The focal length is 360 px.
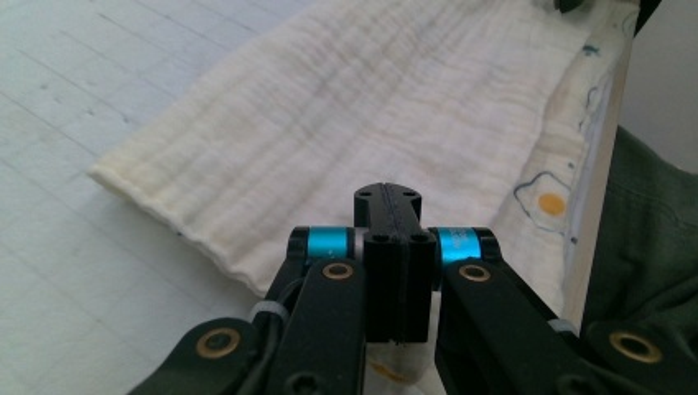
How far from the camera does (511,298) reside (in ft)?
0.208

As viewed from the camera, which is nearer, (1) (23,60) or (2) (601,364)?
(2) (601,364)

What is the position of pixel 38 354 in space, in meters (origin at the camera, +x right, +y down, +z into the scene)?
(-0.086, 0.043, 0.098)

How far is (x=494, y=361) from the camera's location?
0.173 ft

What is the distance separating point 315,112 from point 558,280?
4.61 inches

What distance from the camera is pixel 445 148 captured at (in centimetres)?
15.5

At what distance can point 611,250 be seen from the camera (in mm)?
255

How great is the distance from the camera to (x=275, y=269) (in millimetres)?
99

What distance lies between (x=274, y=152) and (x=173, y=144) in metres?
0.037

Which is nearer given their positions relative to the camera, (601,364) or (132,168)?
(601,364)

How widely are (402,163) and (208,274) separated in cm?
8.4

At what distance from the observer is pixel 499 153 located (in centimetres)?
15.8

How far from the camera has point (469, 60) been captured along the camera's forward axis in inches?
7.62

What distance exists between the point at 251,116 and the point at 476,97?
0.358 ft

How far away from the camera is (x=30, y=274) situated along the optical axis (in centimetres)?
10.9

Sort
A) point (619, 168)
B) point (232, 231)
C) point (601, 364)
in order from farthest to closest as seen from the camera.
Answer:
point (619, 168)
point (232, 231)
point (601, 364)

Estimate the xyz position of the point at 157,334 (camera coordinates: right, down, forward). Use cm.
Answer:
(-5.7, 4.0, 10.4)

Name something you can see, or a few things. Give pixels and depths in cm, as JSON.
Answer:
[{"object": "cloth", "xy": [371, 99], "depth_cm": 16.8}]
